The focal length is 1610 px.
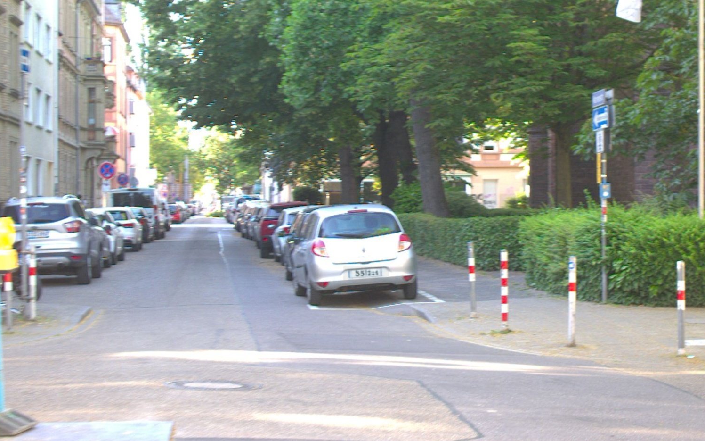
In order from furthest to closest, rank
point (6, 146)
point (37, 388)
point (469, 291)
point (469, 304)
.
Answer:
point (6, 146) > point (469, 291) > point (469, 304) > point (37, 388)

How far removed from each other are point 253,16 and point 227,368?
38.4 m

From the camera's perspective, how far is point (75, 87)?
7068cm

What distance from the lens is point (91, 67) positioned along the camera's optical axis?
7901cm

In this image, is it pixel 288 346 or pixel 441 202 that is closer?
pixel 288 346

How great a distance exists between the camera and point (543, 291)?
2513 cm

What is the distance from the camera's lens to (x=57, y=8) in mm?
63265

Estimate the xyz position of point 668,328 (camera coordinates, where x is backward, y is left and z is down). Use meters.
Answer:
(-19.02, -3.72, 1.27)

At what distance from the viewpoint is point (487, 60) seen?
32.1 metres

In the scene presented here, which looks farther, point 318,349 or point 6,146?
point 6,146

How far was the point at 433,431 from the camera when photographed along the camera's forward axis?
10.2 meters

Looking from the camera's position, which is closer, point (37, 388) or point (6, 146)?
point (37, 388)

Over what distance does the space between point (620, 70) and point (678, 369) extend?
19.6 metres

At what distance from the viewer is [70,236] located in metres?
29.9

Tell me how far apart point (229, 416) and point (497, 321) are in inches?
399

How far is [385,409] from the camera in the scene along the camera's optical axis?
1122 centimetres

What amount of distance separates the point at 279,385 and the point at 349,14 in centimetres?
2753

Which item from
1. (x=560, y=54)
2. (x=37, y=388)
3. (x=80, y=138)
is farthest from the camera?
(x=80, y=138)

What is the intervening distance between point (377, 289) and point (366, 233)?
102 cm

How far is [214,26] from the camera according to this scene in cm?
5249

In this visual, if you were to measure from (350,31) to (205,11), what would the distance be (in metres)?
16.4

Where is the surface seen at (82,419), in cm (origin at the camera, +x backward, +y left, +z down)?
(-1053, 176, 129)

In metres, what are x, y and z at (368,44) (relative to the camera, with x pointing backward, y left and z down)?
(-35.42, -0.36, -3.84)
